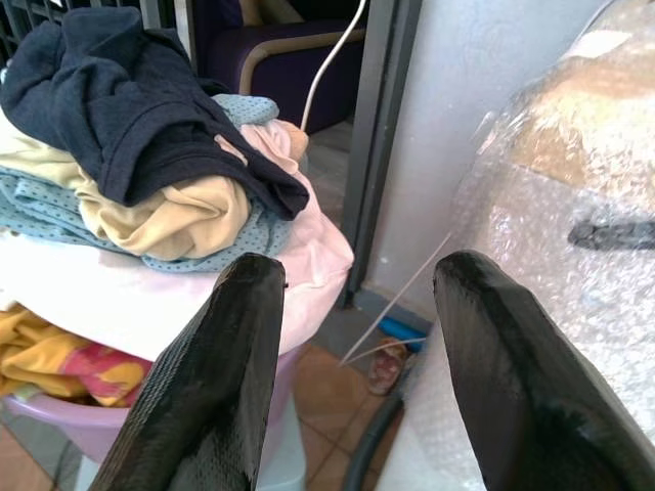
- The spot at x=618, y=272 and the spot at x=40, y=261: which is further from the camera?
- The spot at x=40, y=261
- Check if the spot at x=80, y=80 is closer to camera than the spot at x=276, y=264.
- No
- From the camera, how far is the spot at x=62, y=371, in metres?
- ~0.303 m
- What is the distance between the camera and the spot at x=111, y=322, in metres?
- ~0.302 m
- From the camera, how far is the spot at x=22, y=113, in metres?
- ~0.299 m
